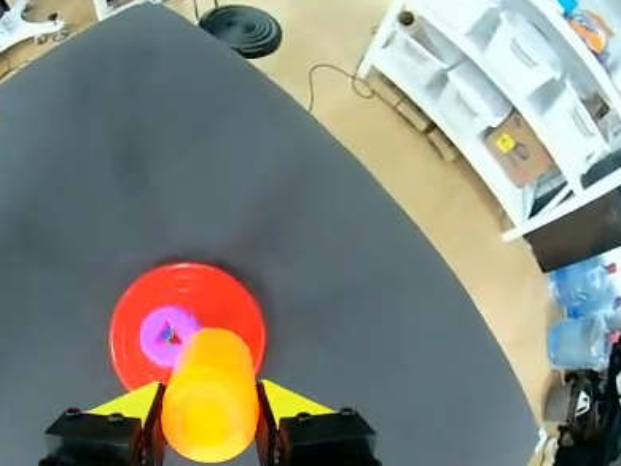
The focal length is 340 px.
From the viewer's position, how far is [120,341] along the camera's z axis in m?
0.296

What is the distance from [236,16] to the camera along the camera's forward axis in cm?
106.2

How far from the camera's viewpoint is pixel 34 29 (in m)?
1.219

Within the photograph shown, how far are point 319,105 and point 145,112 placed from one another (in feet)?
3.855

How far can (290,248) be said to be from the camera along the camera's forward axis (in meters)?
0.409

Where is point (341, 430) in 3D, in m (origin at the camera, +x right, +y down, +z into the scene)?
(0.012, 0.057, 0.087)

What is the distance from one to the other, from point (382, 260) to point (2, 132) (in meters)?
0.596

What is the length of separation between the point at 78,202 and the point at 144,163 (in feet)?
0.328

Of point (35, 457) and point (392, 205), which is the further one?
point (392, 205)

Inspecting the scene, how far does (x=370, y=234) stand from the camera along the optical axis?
0.448m

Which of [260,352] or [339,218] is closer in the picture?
[260,352]

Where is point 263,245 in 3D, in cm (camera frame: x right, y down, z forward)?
(-5.6, 1.5, 40.0)

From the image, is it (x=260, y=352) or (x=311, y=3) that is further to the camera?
(x=311, y=3)

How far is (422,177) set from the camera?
4.953 feet

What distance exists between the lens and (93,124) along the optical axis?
38.6 cm

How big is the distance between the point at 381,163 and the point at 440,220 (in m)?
0.367

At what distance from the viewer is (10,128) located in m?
0.345

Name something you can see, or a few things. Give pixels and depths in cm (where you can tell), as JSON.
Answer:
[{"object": "orange cylinder", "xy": [209, 388], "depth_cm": 9.5}, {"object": "purple cylinder", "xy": [160, 336]}, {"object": "dark table", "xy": [209, 148], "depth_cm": 42.3}]
